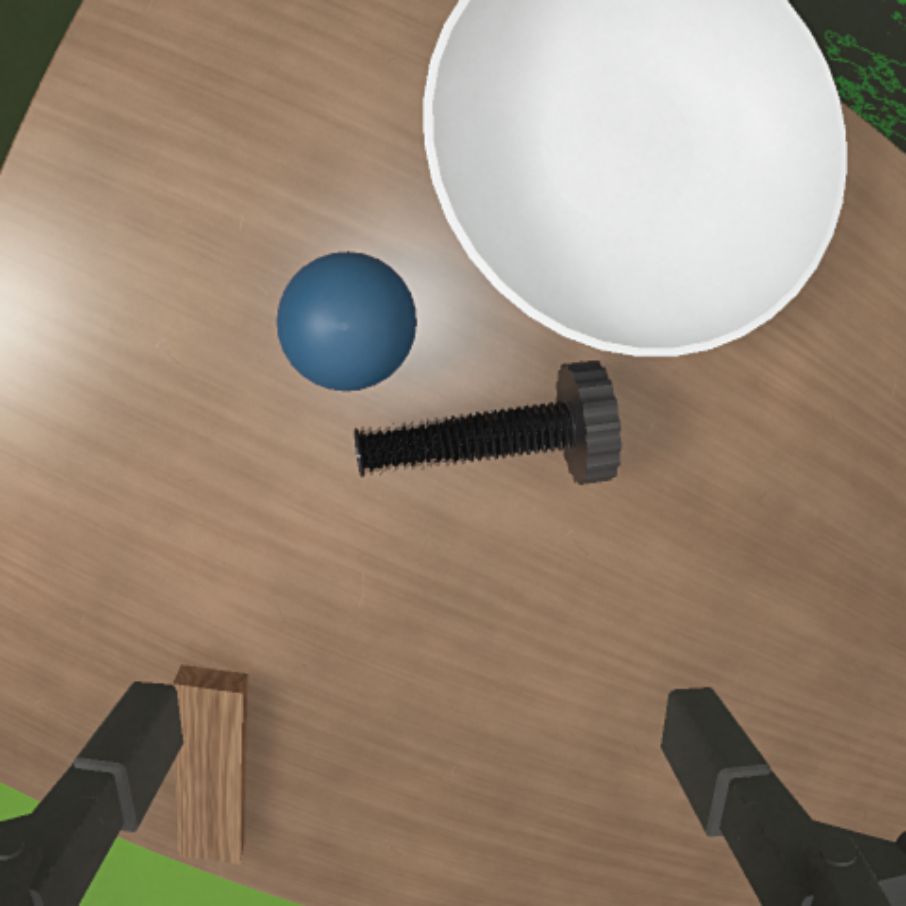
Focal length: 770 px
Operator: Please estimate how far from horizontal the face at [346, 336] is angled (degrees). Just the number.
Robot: 8
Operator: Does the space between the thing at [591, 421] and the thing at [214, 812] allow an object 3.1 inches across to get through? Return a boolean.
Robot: True
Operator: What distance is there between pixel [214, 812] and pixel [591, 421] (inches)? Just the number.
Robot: 10.1
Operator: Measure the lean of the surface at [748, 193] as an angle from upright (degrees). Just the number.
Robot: 54
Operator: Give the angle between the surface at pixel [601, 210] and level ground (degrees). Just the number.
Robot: 0
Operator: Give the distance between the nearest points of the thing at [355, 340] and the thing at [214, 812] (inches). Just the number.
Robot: 5.6
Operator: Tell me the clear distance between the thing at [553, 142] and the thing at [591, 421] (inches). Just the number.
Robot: 0.4
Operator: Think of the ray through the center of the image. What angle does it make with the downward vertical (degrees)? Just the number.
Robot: 15
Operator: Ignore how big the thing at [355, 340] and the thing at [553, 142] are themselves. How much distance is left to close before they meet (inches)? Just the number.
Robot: 1.0
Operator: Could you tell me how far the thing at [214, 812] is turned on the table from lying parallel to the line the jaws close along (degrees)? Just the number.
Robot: 83
